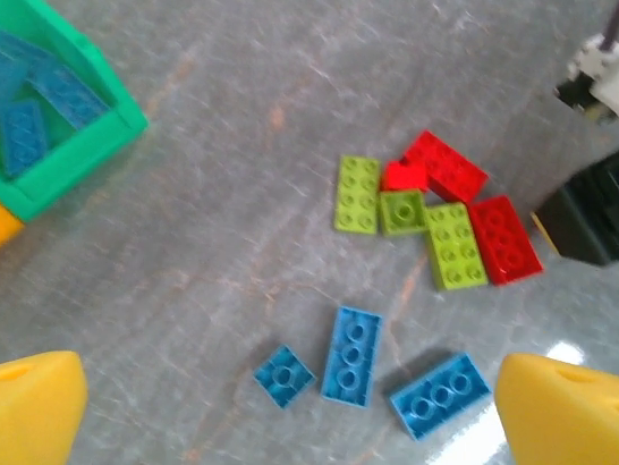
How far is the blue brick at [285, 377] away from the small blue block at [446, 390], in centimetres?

About 11 cm apart.

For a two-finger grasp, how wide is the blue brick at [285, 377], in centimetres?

Approximately 3 cm.

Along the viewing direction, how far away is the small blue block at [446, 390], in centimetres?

It's roughly 31 cm from the lens.

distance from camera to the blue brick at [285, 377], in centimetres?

Around 31 cm.

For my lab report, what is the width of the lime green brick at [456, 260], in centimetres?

3 cm or so.

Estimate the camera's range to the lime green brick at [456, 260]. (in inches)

Looks like 13 in.

